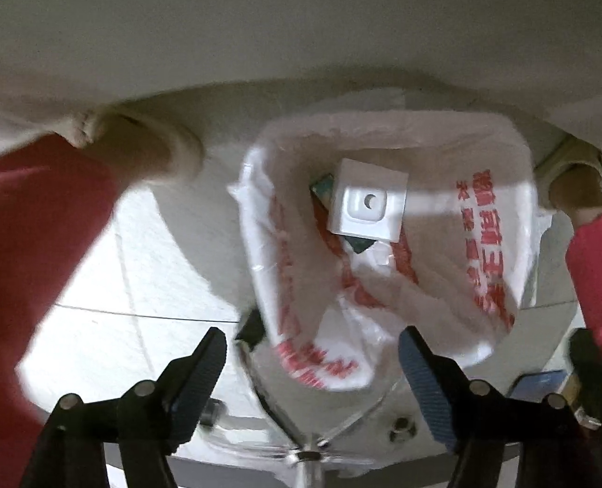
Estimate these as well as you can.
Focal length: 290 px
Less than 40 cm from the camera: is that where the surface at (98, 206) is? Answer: yes
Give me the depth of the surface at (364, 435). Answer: 53.2 cm
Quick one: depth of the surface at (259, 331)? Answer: 43.2 cm
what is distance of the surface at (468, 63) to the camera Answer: 11.9 cm
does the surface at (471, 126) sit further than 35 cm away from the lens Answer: no
